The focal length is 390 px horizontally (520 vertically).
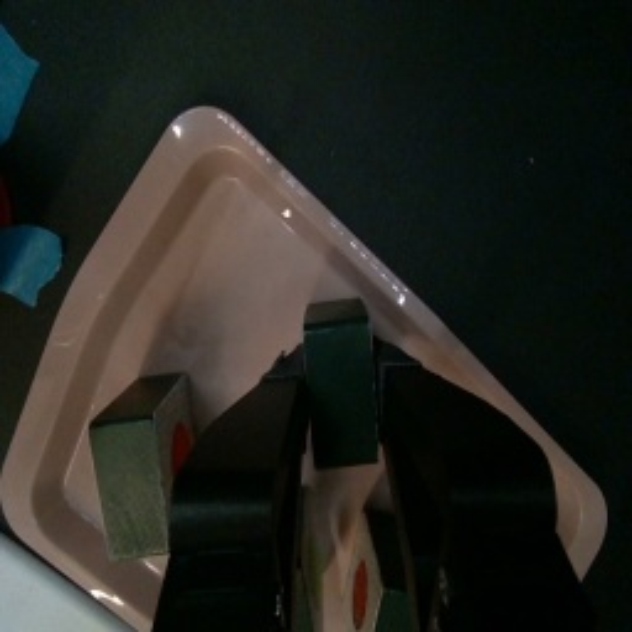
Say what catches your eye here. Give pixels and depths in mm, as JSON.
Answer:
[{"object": "pink tray", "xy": [248, 211], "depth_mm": 147}]

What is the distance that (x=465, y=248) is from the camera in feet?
0.505

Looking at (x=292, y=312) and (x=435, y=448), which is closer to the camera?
(x=435, y=448)

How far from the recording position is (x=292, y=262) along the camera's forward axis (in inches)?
5.92

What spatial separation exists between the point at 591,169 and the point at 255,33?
136mm

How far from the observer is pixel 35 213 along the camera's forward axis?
0.476ft

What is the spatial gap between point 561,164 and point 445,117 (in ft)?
0.160

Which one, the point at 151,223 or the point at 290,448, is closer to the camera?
the point at 290,448

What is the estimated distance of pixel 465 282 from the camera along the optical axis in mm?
156

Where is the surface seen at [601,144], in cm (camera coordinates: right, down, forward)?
(11.1, -5.1, 15.1)

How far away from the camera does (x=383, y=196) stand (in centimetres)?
15.0

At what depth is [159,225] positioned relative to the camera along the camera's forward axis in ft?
0.464

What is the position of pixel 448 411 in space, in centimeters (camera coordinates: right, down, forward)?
(3.0, 1.6, 9.0)

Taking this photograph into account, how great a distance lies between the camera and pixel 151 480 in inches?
4.85

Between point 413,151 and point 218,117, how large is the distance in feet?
0.240

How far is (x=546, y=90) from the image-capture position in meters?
0.147

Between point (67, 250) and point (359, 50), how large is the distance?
125 mm

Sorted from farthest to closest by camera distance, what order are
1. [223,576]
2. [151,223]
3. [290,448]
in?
1. [151,223]
2. [290,448]
3. [223,576]
